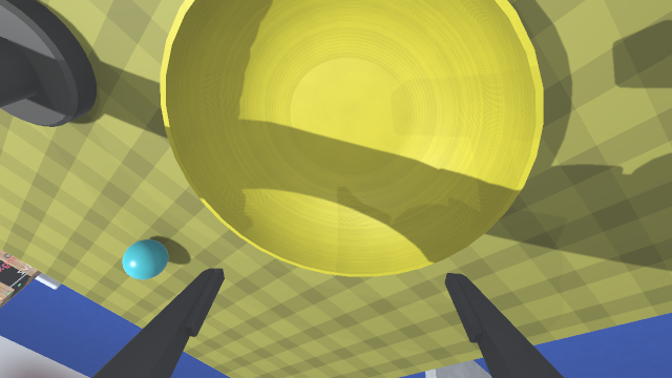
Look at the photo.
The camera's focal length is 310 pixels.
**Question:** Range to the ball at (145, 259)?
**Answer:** 11.6 in

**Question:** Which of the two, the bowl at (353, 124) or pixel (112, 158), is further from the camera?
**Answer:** Pixel (112, 158)

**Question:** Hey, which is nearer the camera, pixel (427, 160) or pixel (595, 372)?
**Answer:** Pixel (427, 160)

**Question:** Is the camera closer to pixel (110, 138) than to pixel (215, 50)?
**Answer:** No

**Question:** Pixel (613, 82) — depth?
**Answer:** 6.9 in

